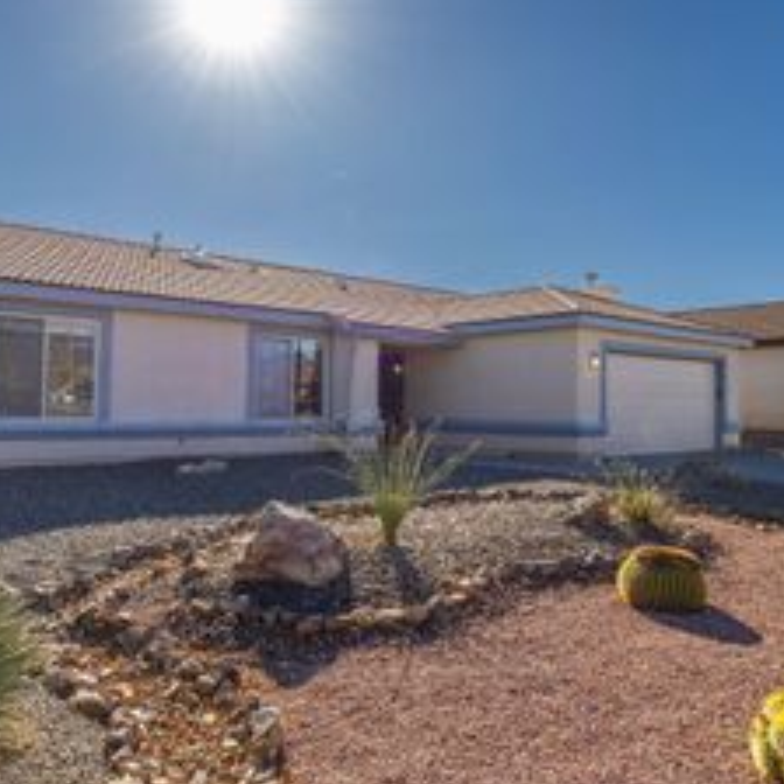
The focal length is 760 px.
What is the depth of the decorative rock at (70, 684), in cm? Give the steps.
Edges: (44, 684), (93, 684)
Real size ≈ 27.6 cm
Apparent size = 93 - 44 = 49 px
Depth = focal length * real size / apparent size = 760 * 27.6 / 49 = 428.1 cm
